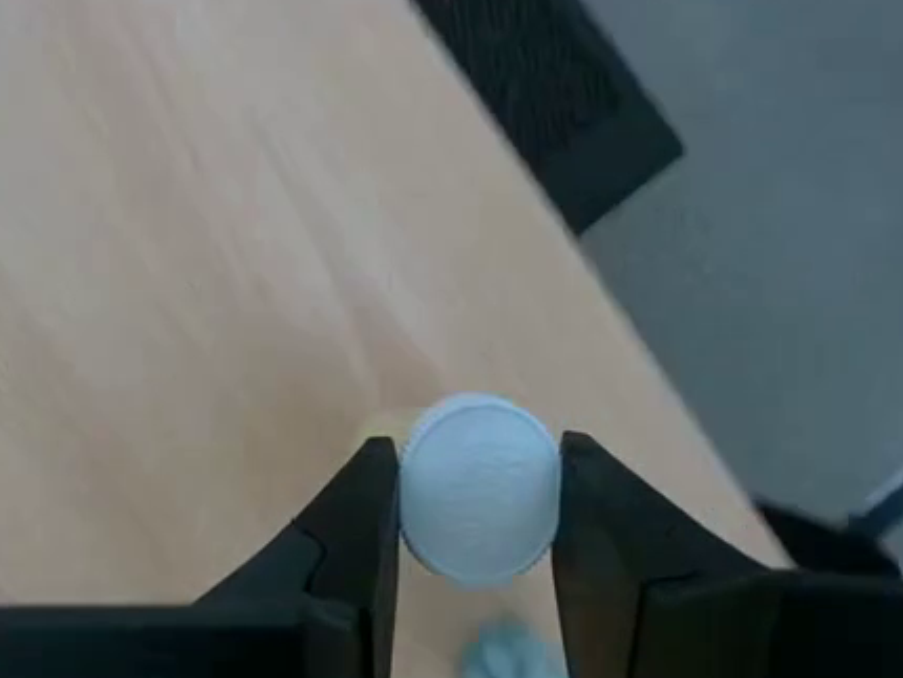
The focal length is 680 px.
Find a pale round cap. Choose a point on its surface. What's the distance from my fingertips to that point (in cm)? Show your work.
Where the fingertips would meet: pixel (449, 471), depth ~ 10.9 cm
Pale round cap: pixel (477, 454), depth ~ 9.9 cm
Forward = object depth - fingertip depth = 9.9 - 10.9 = -1.0 cm
Right of the fingertips ~ 0.3 cm
Down from the fingertips ~ -0.4 cm
Distance = sqrt(forward**2 + right**2 + down**2) = sqrt((-1.0)**2 + 0.3**2 + (-0.4)**2) = 1.1 cm
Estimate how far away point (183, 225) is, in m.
0.170
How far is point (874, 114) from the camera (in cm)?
106.9
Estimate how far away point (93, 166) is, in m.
0.167
